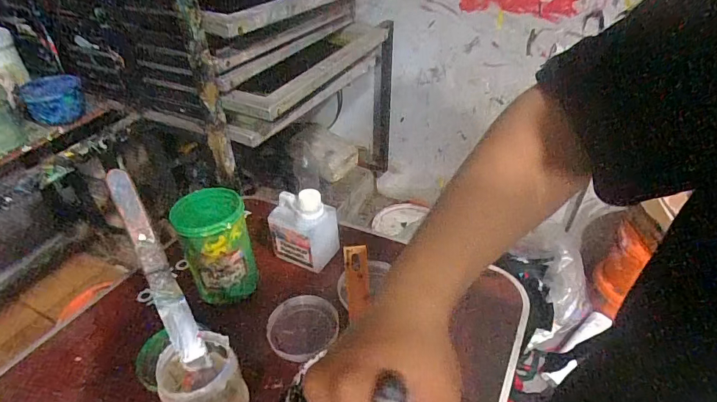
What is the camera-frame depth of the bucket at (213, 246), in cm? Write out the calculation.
Edge pixels: (197, 189), (244, 299)
Physical size parallel to the image plane ≈ 17.5 cm
Apparent size = √((244 - 197)² + (299 - 189)²) = 120 px
Focal length ≈ 410 px
Depth = focal length · physical size / apparent size = 410 · 17.5 / 120 = 59.8 cm
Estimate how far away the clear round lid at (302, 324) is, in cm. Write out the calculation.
Edge pixels: (266, 329), (339, 329)
Physical size parallel to the image plane ≈ 10.4 cm
Apparent size = 339 - 266 = 73 px
Depth = focal length · physical size / apparent size = 410 · 10.4 / 73 = 58.4 cm
